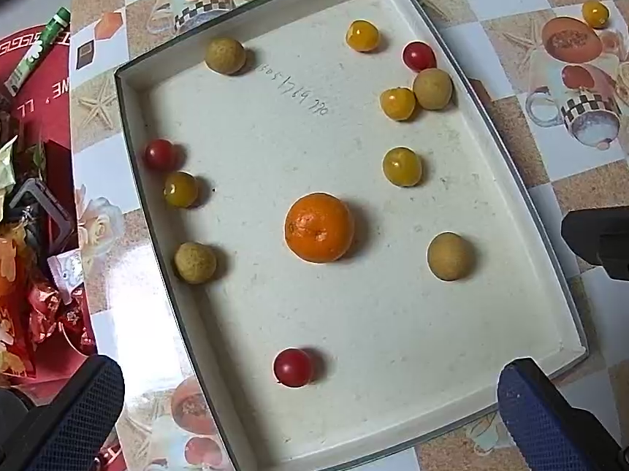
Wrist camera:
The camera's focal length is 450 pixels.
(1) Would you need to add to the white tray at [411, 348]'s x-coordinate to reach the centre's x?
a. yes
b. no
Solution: b
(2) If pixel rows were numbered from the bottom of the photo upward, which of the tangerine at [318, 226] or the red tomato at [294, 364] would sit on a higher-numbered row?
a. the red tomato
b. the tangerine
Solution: b
